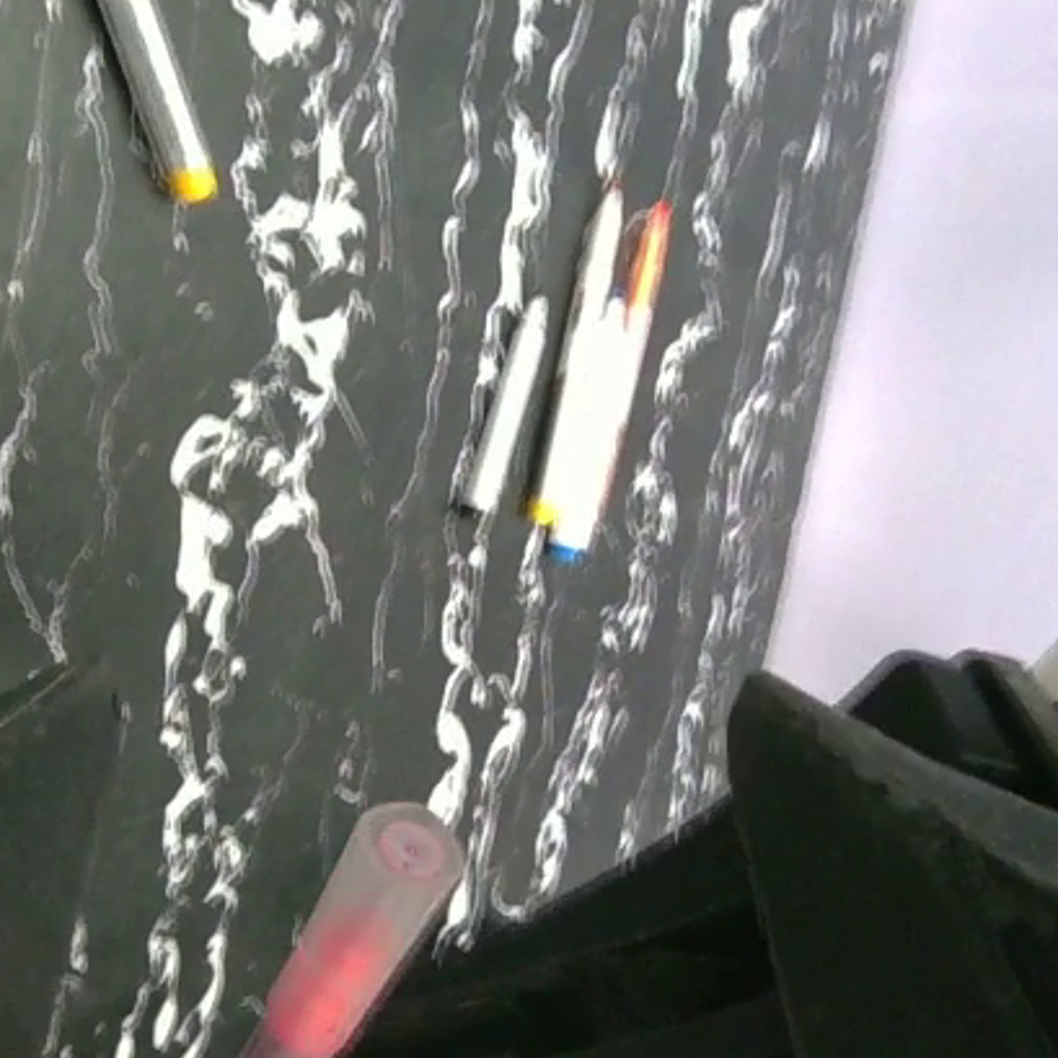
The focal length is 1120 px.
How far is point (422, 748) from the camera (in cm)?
41.8
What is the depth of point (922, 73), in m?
0.71
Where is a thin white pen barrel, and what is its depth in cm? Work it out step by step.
Location: (529, 345)
Endpoints: (476, 511), (545, 300)
Apparent span = sqrt((545 - 476)^2 + (511 - 300)^2) = 222 px
Real span: about 8.1 cm
Depth = focal length * real span / apparent span = 1120 * 8.1 / 222 = 40.9 cm
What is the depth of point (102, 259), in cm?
25.6
